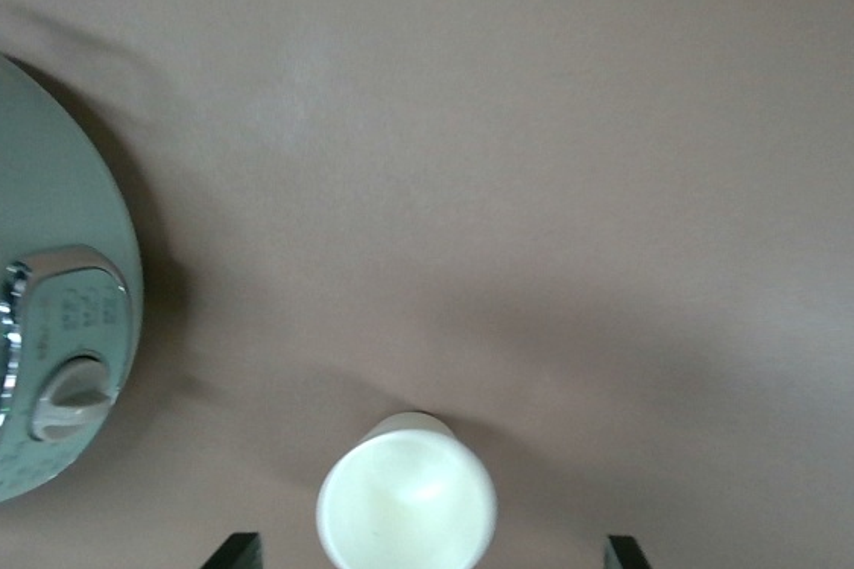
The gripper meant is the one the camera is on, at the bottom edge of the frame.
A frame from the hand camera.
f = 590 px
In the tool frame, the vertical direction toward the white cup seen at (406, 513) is down.
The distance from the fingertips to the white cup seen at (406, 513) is 4 inches.
